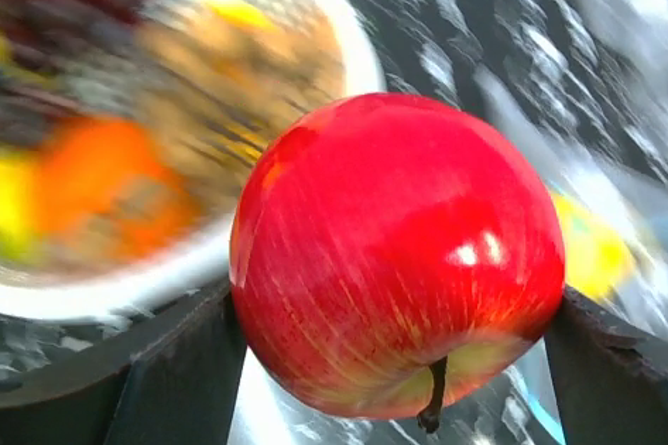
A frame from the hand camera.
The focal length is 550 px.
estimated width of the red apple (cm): 7.3
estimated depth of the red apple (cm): 10.4
